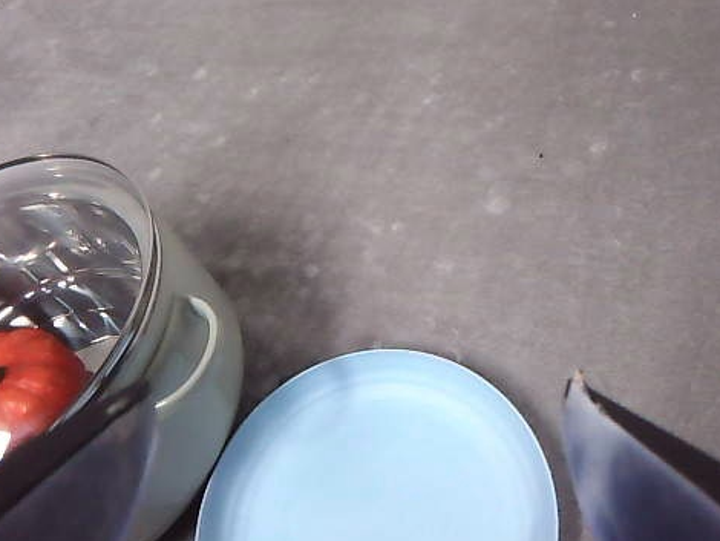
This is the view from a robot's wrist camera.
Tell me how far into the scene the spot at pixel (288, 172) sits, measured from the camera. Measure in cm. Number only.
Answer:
59.0
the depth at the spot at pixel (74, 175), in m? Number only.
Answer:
0.440
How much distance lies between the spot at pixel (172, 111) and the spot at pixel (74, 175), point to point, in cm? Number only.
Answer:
26.7
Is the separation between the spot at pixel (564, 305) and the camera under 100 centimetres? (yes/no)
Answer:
yes
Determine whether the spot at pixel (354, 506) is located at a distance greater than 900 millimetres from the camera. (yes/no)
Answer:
no
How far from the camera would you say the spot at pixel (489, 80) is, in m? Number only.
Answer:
0.592
